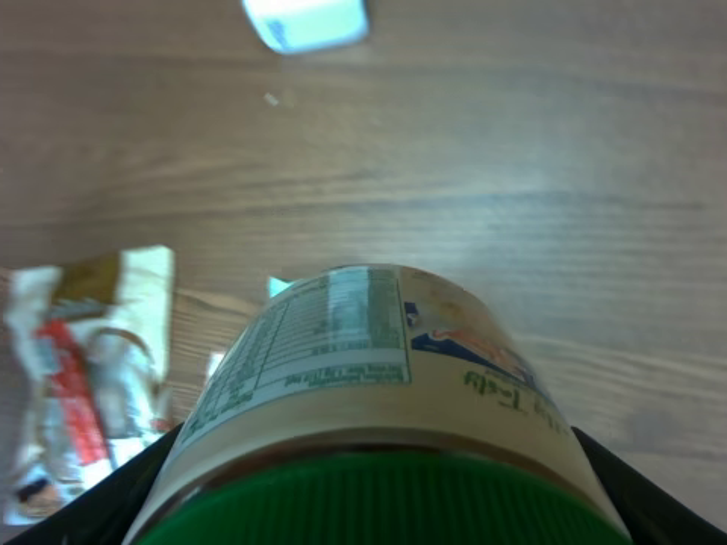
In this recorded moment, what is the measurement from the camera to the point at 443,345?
77mm

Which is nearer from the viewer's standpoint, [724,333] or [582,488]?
[582,488]

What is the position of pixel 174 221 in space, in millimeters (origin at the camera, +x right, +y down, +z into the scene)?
(-167, -45, 445)

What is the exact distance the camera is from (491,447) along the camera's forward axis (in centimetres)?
6.1

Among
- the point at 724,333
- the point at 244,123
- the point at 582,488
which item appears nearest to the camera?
the point at 582,488

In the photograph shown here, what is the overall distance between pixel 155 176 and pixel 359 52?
21.3 cm

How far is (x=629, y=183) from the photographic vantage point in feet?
1.238

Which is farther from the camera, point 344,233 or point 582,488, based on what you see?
point 344,233

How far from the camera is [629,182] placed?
0.378 meters

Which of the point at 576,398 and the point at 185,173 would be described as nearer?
the point at 576,398

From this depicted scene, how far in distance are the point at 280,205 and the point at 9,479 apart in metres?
0.358

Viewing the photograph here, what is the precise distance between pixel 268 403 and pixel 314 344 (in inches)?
0.51

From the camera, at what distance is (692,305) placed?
1.199 feet

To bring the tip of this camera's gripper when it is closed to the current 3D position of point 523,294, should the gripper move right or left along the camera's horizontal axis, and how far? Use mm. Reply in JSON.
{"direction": "right", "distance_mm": 124}

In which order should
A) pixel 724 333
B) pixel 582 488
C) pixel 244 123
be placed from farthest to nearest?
pixel 244 123 → pixel 724 333 → pixel 582 488

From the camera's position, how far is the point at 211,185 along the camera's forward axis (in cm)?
44.0

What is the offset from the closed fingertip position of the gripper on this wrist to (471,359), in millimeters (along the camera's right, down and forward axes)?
(13, -21, -19)

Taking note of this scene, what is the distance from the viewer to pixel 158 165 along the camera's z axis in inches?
17.74

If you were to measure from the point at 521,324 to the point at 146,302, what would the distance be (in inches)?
12.34

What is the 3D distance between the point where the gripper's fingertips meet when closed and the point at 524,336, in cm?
31.9

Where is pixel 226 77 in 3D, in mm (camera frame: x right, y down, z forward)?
(-122, -174, 442)

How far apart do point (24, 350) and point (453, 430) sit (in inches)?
19.74

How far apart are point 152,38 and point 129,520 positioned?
1.615 feet

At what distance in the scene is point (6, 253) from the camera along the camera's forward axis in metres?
0.475

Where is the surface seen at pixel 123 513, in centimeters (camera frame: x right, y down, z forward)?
(-3.1, 3.1, 6.4)

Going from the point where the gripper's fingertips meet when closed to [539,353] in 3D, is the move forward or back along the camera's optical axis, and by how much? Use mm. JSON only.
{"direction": "forward", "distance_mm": 290}

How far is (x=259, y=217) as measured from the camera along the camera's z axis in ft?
1.414
